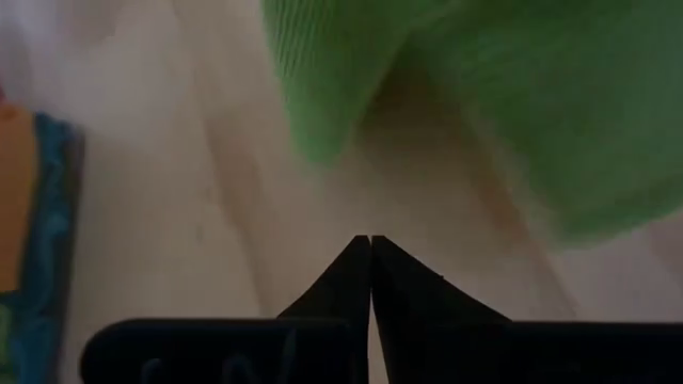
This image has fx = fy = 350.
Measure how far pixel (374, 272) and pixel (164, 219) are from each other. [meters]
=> ~0.154 metres
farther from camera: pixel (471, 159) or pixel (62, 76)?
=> pixel (62, 76)
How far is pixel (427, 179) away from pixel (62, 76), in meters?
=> ~0.259 metres
